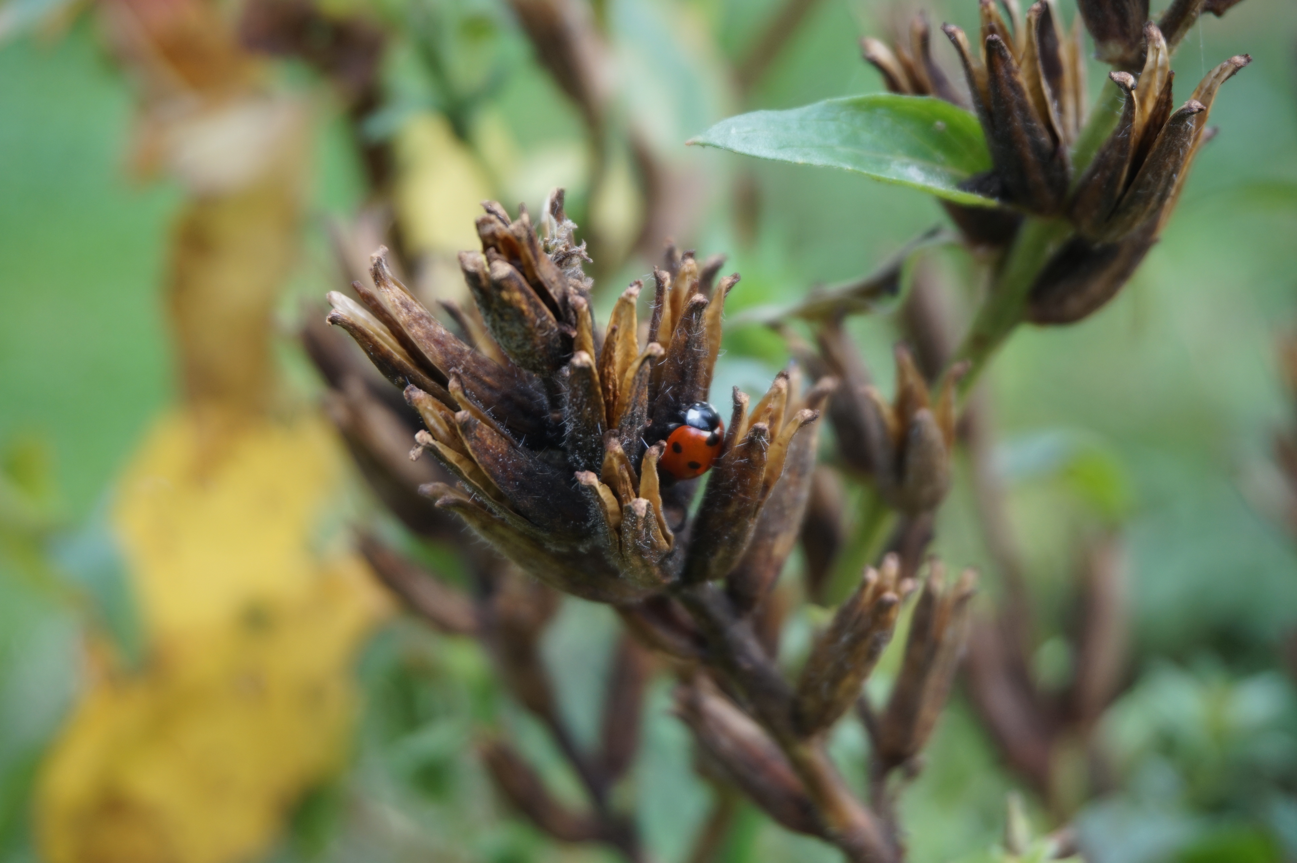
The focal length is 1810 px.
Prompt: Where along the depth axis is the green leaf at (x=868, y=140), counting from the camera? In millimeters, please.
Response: 164

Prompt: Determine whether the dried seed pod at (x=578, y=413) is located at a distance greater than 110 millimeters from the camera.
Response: Yes

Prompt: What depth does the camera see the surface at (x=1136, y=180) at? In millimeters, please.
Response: 158

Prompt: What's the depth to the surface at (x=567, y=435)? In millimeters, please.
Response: 152

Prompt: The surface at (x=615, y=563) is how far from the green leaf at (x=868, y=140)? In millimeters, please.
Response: 45

